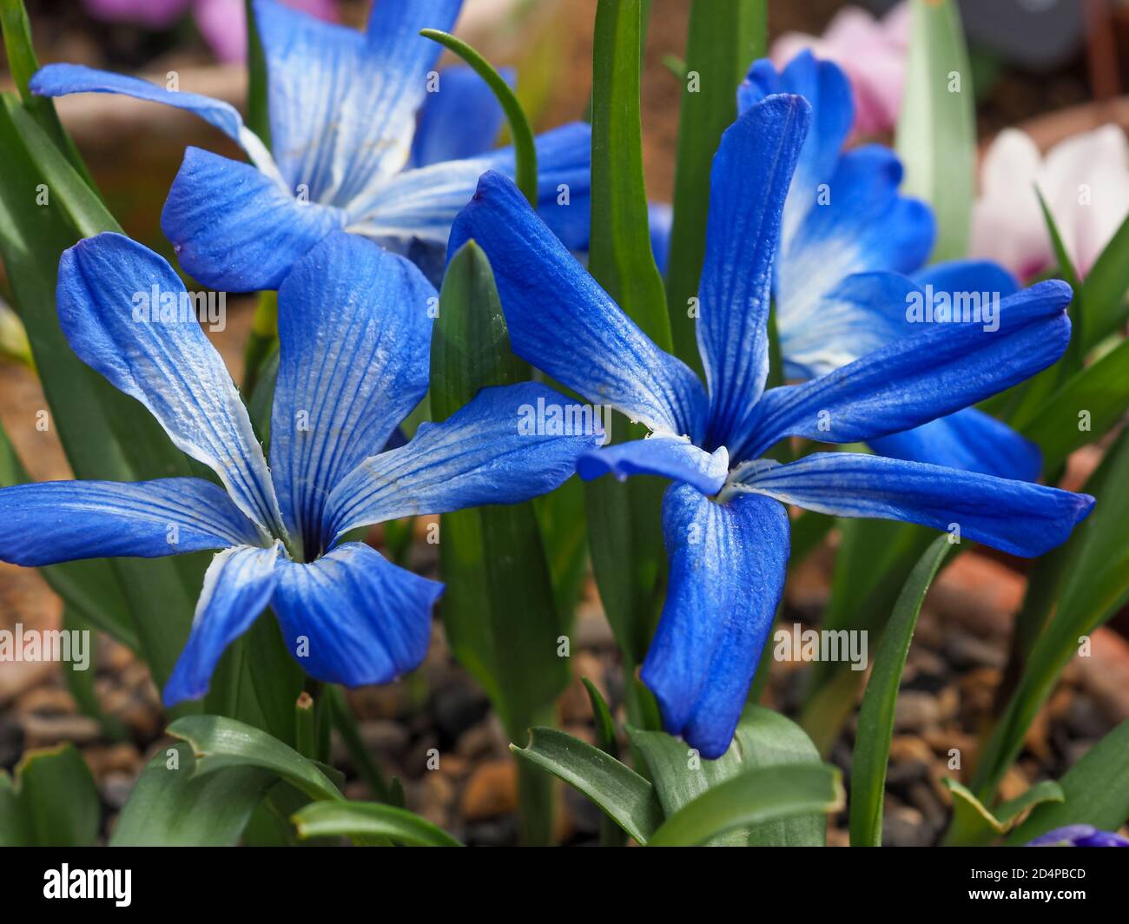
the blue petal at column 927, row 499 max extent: 2.7 centimetres
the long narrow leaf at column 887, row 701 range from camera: 16.4 centimetres
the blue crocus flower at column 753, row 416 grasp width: 5.4 centimetres
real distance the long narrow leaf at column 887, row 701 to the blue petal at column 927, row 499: 2.1 centimetres
